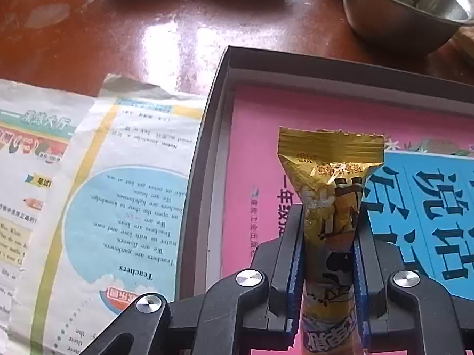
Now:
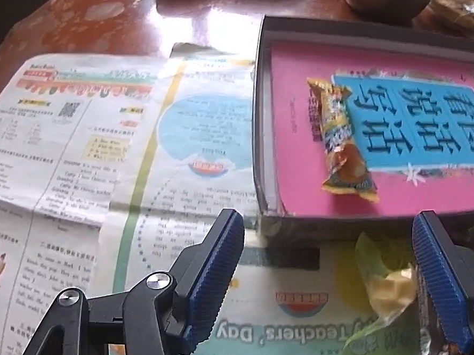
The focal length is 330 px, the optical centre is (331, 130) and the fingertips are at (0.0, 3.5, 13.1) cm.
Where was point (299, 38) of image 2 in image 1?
[276, 80]
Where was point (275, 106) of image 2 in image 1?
[229, 196]
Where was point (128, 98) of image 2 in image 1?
[38, 160]
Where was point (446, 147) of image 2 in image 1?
[471, 269]
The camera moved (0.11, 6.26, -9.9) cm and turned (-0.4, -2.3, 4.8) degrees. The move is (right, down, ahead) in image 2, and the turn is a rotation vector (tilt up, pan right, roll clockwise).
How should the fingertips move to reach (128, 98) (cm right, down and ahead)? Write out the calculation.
In image 1: (38, 160)
Lens distortion: too large to triangulate
Depth ≈ 25.6 cm
Right of the camera ≈ -18.3 cm
Down from the camera ≈ -2.9 cm
From the fingertips = (right, down, depth) − fingertips = (-18.3, -2.9, 25.6) − (0.0, 3.5, 13.1) = (-18.3, -6.4, 12.5) cm
Between the fingers? no
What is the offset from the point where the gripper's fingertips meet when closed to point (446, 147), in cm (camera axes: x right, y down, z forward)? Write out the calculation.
In image 1: (471, 269)
Lens distortion: too large to triangulate
Depth ≈ 27.3 cm
Right of the camera ≈ 9.9 cm
Down from the camera ≈ 1.4 cm
From the fingertips = (right, down, depth) − fingertips = (9.9, 1.4, 27.3) − (0.0, 3.5, 13.1) = (9.9, -2.1, 14.2) cm
Between the fingers? no
